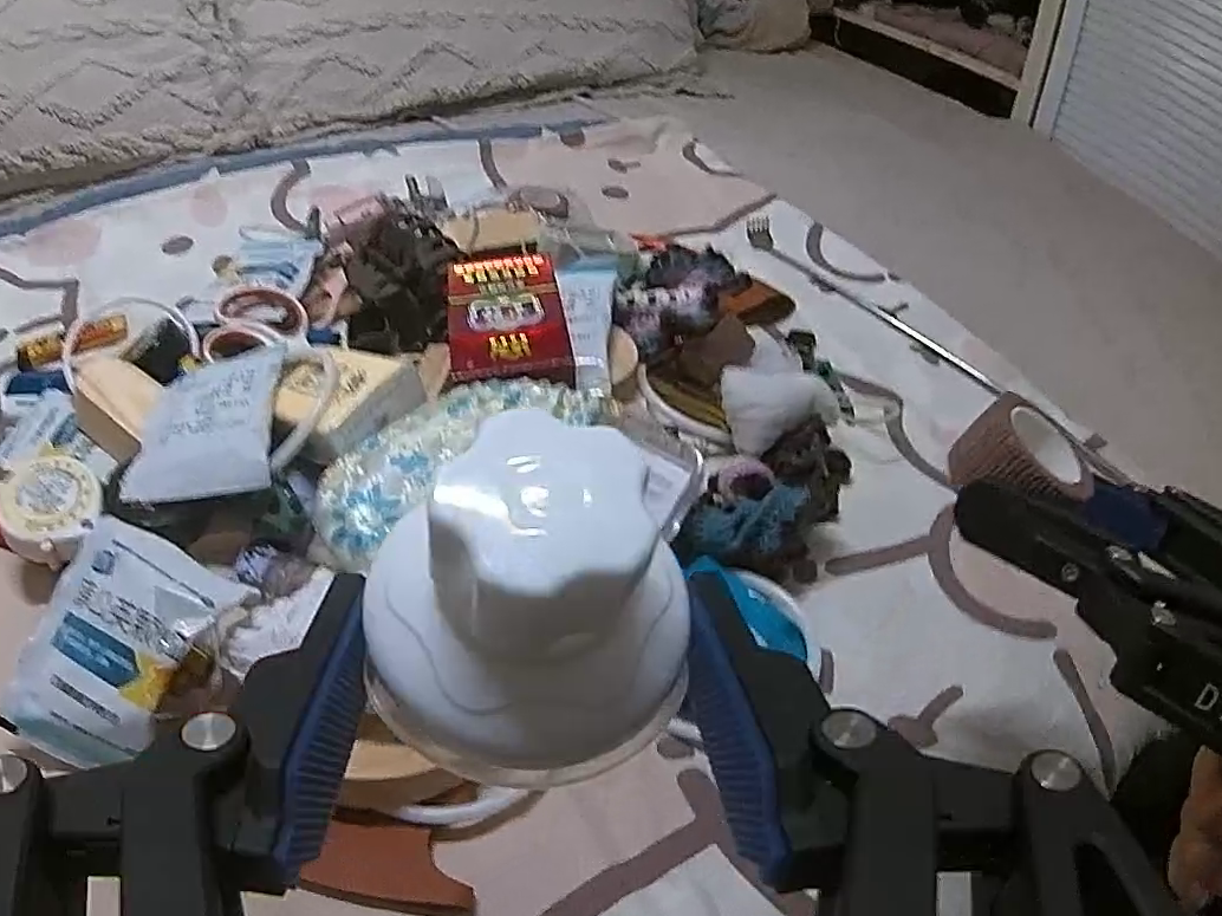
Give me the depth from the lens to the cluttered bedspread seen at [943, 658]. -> 25.4 cm, roughly.
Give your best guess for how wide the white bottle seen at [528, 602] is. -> Best guess: 5.0 cm.
